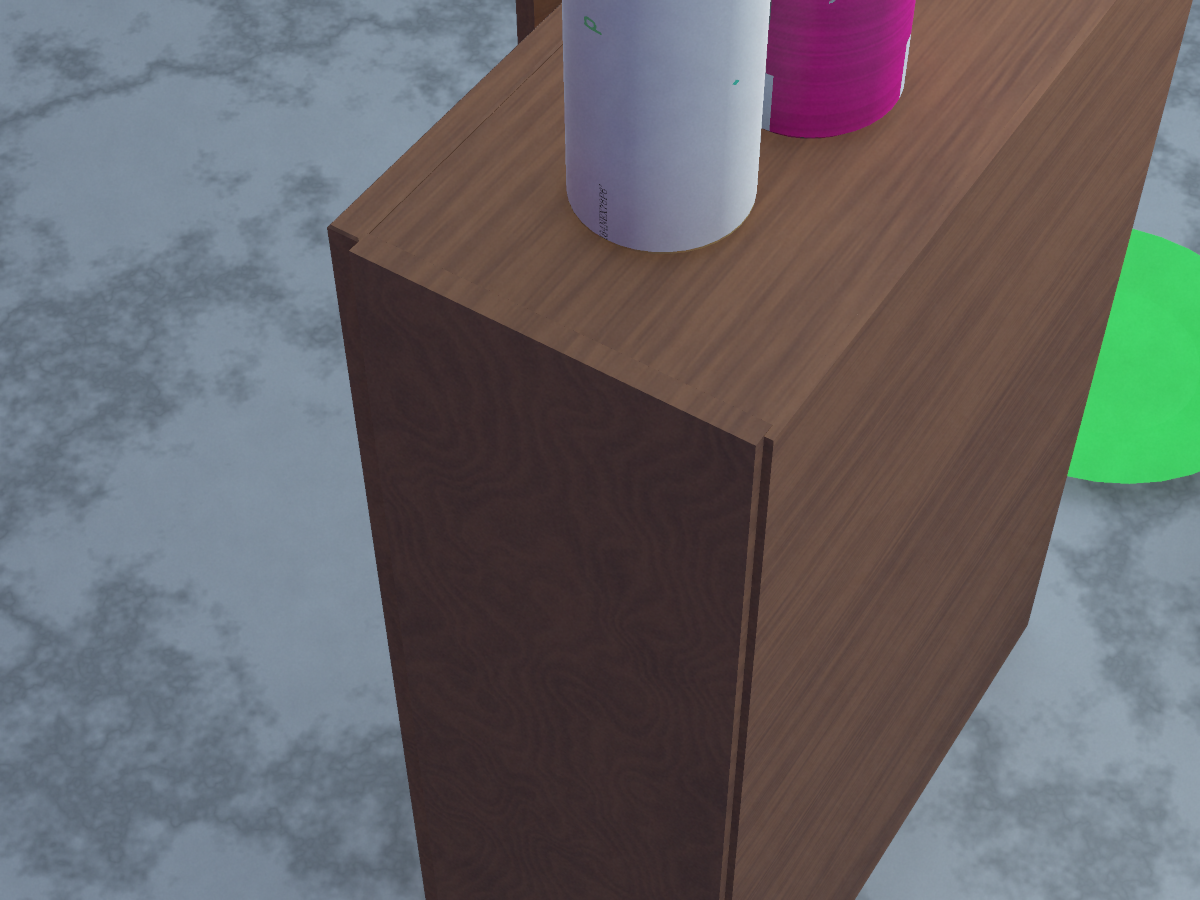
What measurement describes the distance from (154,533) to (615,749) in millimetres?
571

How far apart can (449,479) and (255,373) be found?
0.67m

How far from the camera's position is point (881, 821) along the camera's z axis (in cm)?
112.8

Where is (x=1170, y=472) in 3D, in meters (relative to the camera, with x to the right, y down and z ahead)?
(0.367, 0.014, 1.340)

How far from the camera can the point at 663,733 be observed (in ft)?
2.67

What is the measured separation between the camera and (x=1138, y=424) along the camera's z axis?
4.526 ft

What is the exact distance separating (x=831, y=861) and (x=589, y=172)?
48.4cm

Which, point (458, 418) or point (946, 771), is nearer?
point (458, 418)

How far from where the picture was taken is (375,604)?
129.4 centimetres

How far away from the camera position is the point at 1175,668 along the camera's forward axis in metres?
1.26

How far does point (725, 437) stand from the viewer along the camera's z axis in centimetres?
65.9

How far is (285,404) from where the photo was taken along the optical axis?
140.0 centimetres

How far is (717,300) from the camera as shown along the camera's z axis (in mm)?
695

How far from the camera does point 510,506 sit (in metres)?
0.76

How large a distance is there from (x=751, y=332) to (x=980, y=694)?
60.8 cm

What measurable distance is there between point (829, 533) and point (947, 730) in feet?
1.50

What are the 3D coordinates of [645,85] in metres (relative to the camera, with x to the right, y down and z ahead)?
(0.014, -0.113, 0.648)

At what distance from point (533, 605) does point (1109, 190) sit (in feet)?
1.11

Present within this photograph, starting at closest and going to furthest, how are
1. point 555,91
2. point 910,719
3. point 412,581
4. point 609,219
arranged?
point 609,219, point 555,91, point 412,581, point 910,719

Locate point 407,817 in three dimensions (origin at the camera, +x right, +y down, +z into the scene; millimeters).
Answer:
(-111, 211, 1197)

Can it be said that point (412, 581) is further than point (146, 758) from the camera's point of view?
No

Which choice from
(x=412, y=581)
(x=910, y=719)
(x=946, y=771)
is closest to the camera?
(x=412, y=581)

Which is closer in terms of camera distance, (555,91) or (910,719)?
(555,91)
